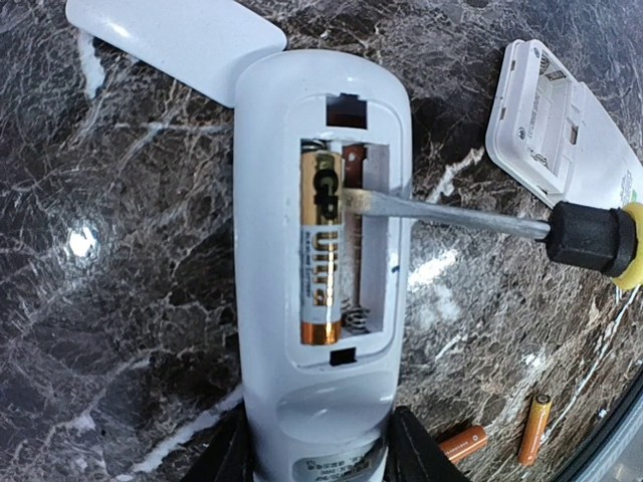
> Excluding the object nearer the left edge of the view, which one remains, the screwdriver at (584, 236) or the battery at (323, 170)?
The screwdriver.
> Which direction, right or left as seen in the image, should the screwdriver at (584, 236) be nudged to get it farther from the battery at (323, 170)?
Right.
